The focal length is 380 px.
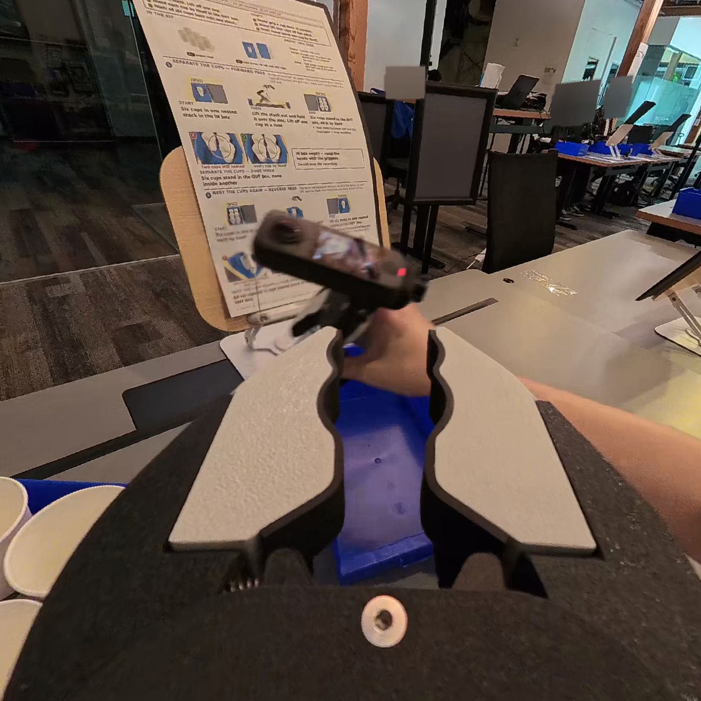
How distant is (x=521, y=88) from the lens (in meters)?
2.559

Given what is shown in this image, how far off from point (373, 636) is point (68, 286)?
288.7 centimetres

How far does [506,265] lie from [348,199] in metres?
1.097

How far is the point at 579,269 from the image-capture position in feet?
4.179

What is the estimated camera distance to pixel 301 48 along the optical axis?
577mm

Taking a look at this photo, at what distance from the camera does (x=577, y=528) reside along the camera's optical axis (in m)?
0.061

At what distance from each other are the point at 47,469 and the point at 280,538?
22.59 inches

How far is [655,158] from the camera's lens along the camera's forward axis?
165.50 inches

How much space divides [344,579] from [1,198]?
466.3cm

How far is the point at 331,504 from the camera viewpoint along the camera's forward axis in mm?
71

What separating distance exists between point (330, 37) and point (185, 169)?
33.9cm

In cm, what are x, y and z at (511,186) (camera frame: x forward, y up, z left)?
(140.3, 62.5, -62.6)

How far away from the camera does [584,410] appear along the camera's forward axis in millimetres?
288

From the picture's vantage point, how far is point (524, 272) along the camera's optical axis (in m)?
1.215

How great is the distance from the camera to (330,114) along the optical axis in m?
0.589

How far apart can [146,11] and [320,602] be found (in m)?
0.642

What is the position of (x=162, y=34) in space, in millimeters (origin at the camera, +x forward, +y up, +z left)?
(481, 373, 217)

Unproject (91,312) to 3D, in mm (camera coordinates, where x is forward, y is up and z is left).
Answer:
(2166, 196, 1336)
